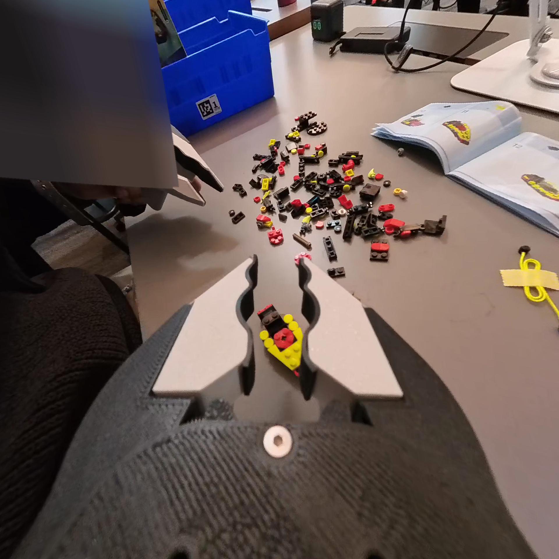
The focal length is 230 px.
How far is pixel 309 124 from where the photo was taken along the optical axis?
14.74 inches

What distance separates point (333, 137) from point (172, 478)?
403 millimetres

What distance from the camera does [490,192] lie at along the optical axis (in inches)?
8.80

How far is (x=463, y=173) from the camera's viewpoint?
9.72 inches

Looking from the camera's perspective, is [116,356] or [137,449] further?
[116,356]

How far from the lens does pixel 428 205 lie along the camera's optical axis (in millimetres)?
242

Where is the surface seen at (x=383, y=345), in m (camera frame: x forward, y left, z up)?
(0.077, -0.034, -0.022)

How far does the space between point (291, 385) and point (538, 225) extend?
25.0 cm

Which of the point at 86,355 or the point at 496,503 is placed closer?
the point at 496,503

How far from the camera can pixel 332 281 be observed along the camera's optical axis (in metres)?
0.109

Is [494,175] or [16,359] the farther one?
[494,175]

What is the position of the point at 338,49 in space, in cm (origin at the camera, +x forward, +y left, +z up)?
(52.6, -13.2, 51.7)

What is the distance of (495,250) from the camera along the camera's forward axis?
201 mm

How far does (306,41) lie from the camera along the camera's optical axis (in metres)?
0.599

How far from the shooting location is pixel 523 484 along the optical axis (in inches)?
5.02

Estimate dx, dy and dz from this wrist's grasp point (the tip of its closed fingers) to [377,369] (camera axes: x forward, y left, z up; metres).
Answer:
(-0.083, -0.029, -0.041)

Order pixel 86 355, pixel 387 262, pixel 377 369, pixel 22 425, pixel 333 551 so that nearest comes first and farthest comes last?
1. pixel 333 551
2. pixel 377 369
3. pixel 22 425
4. pixel 86 355
5. pixel 387 262

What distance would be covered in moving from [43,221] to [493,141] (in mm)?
528

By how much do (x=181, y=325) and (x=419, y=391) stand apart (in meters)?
0.077

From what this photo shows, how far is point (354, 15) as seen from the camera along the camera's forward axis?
62.3 centimetres

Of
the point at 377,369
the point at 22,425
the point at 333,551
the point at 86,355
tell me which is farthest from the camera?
the point at 86,355

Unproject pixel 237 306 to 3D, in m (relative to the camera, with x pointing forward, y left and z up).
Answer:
(0.093, 0.017, -0.011)

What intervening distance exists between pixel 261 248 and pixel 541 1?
454 mm

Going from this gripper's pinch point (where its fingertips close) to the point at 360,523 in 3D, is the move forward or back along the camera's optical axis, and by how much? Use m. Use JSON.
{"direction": "back", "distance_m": 0.113}

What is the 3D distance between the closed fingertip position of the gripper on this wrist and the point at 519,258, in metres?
0.201

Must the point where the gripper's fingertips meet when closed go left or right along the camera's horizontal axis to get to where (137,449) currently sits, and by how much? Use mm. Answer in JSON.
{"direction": "left", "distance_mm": 31}
